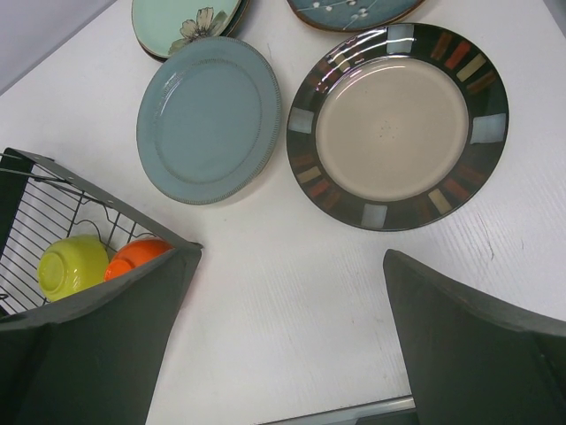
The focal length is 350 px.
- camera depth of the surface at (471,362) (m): 0.08
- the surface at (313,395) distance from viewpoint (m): 0.40
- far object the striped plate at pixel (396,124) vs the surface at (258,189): surface at (258,189)
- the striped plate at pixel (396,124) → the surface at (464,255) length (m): 0.16
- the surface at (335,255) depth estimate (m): 0.41
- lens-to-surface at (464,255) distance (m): 0.35
